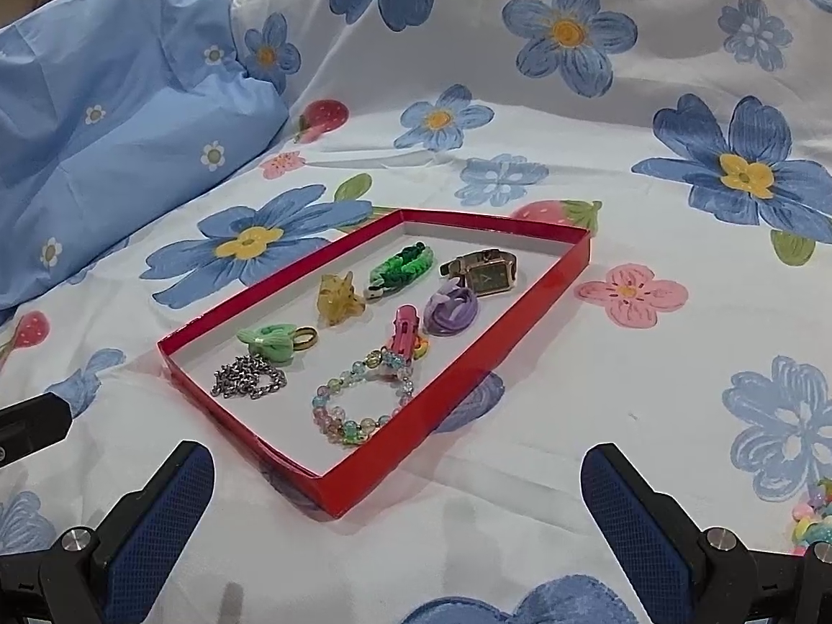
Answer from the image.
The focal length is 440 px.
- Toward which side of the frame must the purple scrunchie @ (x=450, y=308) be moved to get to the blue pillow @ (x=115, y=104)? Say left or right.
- left
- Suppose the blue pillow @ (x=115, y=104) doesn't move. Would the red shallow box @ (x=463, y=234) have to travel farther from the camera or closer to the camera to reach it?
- farther
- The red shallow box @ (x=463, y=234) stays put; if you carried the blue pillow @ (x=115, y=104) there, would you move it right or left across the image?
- right
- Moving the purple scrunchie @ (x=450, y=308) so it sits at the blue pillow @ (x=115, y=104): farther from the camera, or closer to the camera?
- farther
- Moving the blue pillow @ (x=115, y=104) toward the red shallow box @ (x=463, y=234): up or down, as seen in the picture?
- down
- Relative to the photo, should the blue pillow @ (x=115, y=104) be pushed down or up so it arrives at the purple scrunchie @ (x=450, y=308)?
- down
